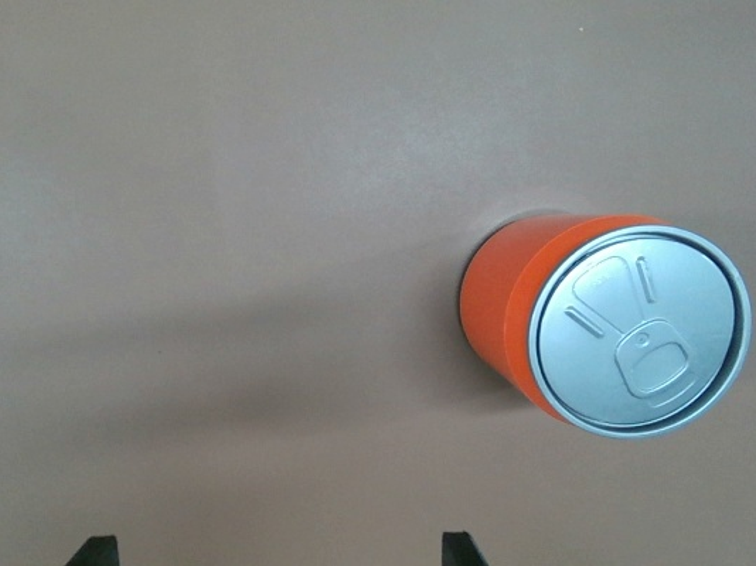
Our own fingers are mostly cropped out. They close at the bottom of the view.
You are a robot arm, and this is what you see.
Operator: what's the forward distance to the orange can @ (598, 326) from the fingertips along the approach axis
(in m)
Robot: approximately 0.253 m
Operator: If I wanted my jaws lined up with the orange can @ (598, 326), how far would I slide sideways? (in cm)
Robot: right by 22.5 cm
